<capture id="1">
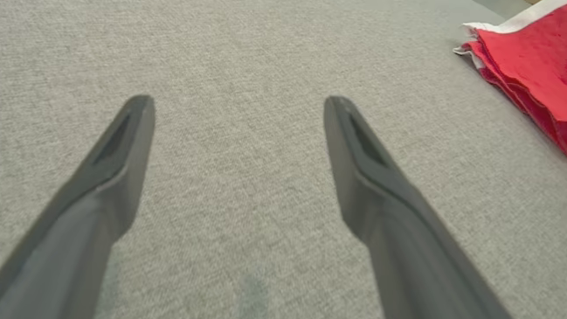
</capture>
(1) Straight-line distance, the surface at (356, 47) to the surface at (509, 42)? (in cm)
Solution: 14.7
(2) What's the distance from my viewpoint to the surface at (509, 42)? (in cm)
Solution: 35.2
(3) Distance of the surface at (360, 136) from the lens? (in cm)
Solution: 9.1
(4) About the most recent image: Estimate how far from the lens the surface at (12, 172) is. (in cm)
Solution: 13.6
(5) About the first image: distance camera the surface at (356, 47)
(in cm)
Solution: 29.1
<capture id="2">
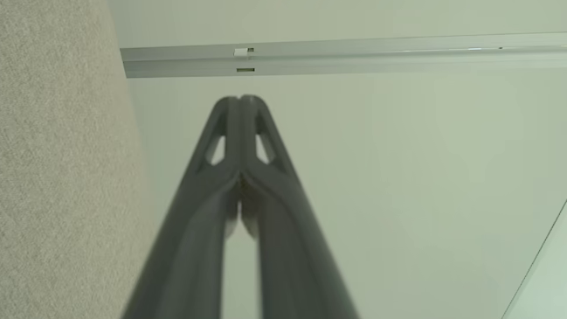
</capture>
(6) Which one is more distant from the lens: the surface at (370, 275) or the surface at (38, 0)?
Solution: surface at (370, 275)
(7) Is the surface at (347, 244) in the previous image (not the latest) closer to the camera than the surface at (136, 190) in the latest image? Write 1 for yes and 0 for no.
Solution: 1
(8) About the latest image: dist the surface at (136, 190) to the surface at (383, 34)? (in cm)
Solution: 50.0
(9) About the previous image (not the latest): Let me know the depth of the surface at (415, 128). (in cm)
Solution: 24.3
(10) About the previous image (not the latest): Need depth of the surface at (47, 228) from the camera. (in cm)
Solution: 6.7
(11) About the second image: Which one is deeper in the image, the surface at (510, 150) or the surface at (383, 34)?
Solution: surface at (510, 150)
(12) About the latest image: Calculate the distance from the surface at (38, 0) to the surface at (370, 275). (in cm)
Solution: 113.5
